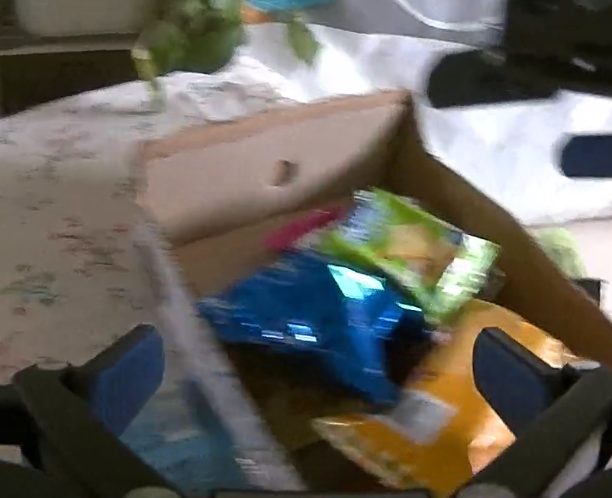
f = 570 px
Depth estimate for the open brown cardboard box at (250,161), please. 12.9 in
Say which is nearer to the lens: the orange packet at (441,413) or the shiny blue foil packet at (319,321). the orange packet
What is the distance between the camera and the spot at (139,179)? 11.0 in
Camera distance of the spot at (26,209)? 14.2 in
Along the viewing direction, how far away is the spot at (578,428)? 3.0 in
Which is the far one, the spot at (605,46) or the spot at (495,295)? the spot at (495,295)
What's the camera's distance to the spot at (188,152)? 11.6 in
